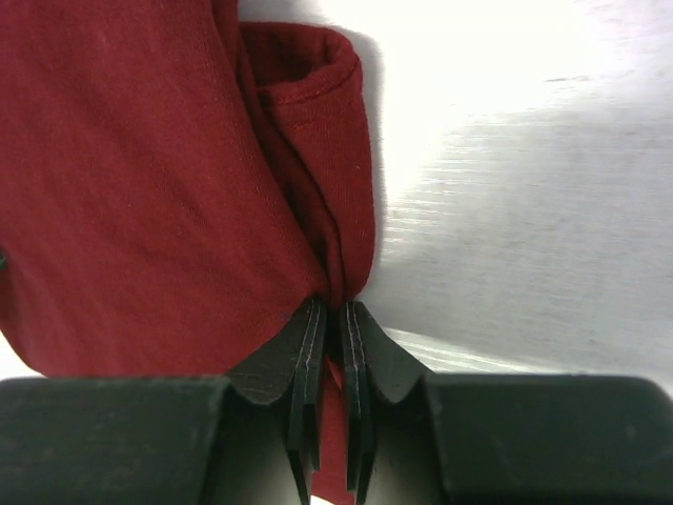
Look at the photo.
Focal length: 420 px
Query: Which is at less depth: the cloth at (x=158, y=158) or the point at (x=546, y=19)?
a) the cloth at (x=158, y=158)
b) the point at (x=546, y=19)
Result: b
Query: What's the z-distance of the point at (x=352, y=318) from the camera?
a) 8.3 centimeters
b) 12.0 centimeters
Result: b
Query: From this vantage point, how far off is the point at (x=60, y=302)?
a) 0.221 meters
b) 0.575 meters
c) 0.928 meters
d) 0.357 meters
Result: a
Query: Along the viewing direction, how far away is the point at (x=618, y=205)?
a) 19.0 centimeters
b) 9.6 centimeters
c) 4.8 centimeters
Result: b
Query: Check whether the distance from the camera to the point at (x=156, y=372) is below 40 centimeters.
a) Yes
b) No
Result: a
